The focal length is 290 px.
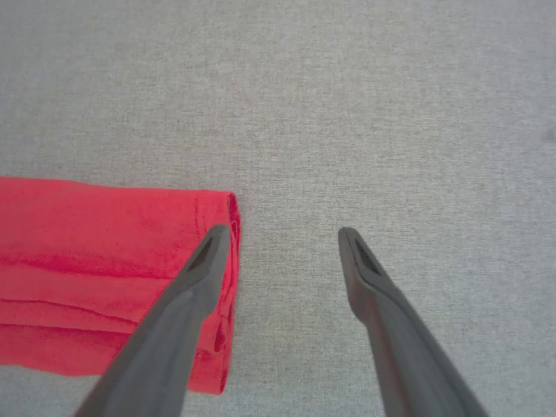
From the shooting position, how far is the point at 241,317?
0.556 ft

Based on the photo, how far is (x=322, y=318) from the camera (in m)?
0.17

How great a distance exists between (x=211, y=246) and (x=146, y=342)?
0.04 meters

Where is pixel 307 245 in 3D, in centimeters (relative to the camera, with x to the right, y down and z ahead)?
(1.8, 2.3, 17.3)

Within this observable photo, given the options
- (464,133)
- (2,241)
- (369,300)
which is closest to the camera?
(369,300)

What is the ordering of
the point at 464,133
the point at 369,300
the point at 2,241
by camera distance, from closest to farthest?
the point at 369,300 → the point at 2,241 → the point at 464,133

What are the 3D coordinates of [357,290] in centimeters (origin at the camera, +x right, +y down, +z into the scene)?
(2.4, 2.4, 8.4)

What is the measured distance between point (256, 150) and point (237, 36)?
8.9cm

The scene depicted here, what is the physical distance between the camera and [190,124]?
0.609 feet

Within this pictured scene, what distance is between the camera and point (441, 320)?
0.17m

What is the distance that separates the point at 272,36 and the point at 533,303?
24.1 cm

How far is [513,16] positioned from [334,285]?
0.24 meters

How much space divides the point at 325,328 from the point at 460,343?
8.0 cm

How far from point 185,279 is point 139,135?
0.467 ft

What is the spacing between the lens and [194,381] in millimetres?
156

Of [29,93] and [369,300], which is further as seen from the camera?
[29,93]

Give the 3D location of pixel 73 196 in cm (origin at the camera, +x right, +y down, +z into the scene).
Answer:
(-12.1, -0.7, 16.4)

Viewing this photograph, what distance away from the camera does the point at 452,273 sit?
0.563ft

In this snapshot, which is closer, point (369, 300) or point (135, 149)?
point (369, 300)

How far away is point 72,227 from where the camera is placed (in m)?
0.16

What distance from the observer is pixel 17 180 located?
0.559 ft

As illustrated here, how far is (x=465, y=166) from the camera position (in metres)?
0.18
